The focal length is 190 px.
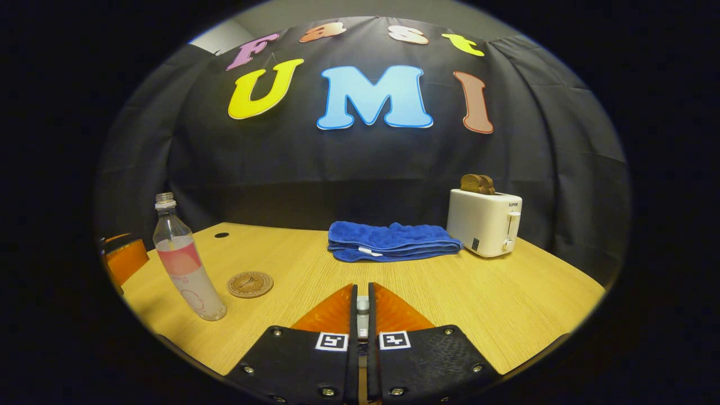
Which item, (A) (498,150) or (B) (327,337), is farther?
(A) (498,150)

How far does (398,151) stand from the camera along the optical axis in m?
0.543

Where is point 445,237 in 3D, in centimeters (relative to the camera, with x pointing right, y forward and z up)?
(23.0, 44.4, -9.1)

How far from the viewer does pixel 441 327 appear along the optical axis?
6.9 centimetres

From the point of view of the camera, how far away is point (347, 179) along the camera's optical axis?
22.33 inches

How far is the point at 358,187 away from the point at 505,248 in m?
0.473

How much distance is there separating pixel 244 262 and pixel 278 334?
13.82 inches

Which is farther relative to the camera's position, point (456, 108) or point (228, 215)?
point (228, 215)

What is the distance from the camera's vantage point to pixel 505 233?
0.311 metres

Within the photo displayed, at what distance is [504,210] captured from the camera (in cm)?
30.5

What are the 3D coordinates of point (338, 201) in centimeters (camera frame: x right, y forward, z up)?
(-7.4, 58.5, 2.2)

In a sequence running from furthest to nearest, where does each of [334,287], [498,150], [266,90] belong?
[498,150], [266,90], [334,287]

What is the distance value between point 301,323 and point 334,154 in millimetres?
544

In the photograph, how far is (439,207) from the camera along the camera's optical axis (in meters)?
0.578

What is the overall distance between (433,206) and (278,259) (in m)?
0.503

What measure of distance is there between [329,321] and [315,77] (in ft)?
2.563

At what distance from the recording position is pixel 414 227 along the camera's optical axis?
534mm

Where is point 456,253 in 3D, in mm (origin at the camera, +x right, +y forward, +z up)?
(240, 393, -132)

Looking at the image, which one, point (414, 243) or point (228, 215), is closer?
point (414, 243)

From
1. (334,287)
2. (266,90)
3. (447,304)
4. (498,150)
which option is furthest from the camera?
(498,150)

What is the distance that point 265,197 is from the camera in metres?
0.587

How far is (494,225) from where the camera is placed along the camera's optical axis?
12.56 inches

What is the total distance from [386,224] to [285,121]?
1.790ft
